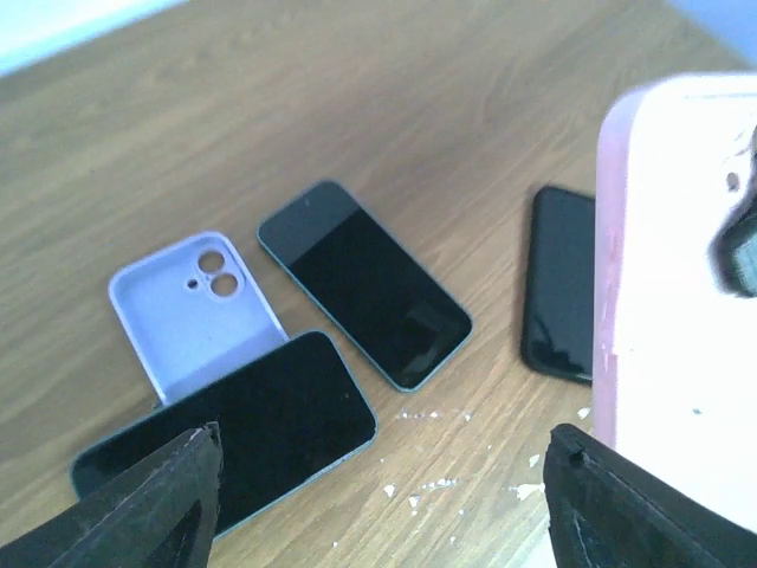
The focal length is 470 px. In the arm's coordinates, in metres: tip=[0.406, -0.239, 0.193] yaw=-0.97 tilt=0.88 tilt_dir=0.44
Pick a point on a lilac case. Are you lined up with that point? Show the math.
Lilac case: at (191, 334)
Where the gripper would land, going straight down: (320, 481)
Gap right in the image ≈ -0.079 m
Gap up in the image ≈ 0.081 m
Image right, in the arm's axes = (cos(yaw), sin(yaw)) = (cos(-0.97), sin(-0.97)) = (0.565, -0.825)
Image up, in the arm's axes = (-sin(yaw), cos(yaw)) = (0.825, 0.565)
Move = gap right × image right + gap up × image up = -0.079 × (0.565, -0.825) + 0.081 × (0.825, 0.565) = (0.022, 0.111) m
New position = tip + move = (0.406, -0.239) + (0.022, 0.111) = (0.428, -0.128) m
Length of the move = √(0.022² + 0.111²) = 0.113 m
Lined up (within 0.02 m)? 0.113 ≥ 0.02, so no
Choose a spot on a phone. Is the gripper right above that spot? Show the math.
Phone: at (400, 318)
Where the gripper would land, going straight down: (320, 481)
Gap right in the image ≈ 0.047 m
Gap up in the image ≈ 0.096 m
Image right, in the arm's axes = (cos(yaw), sin(yaw)) = (cos(-0.97), sin(-0.97)) = (0.565, -0.825)
Image up, in the arm's axes = (-sin(yaw), cos(yaw)) = (0.825, 0.565)
Move = gap right × image right + gap up × image up = 0.047 × (0.565, -0.825) + 0.096 × (0.825, 0.565) = (0.106, 0.015) m
New position = tip + move = (0.406, -0.239) + (0.106, 0.015) = (0.512, -0.224) m
Length of the move = √(0.106² + 0.015²) = 0.107 m
Lined up (within 0.02 m)? 0.107 ≥ 0.02, so no
